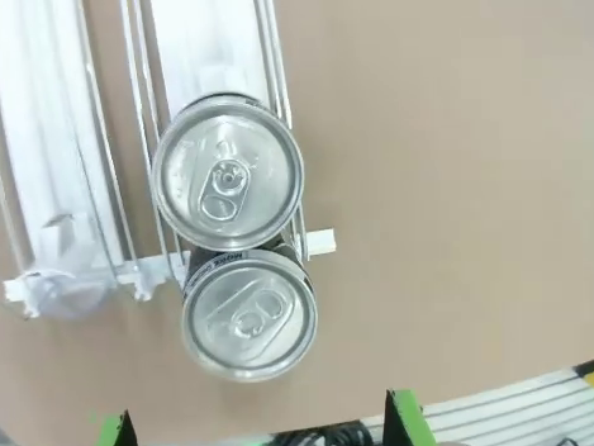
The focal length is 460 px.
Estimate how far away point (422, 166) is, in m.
0.30
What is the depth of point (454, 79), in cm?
28.1
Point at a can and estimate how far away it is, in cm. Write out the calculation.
Pixel: (228, 160)
Edges: (179, 234), (275, 116)
Size in pixels = √((275 - 179)² + (234 - 116)²) = 152 px
True size ≈ 5.5 cm
Depth = focal length · true size / size in pixels = 460 · 5.5 / 152 = 16.6 cm
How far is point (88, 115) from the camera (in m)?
0.28
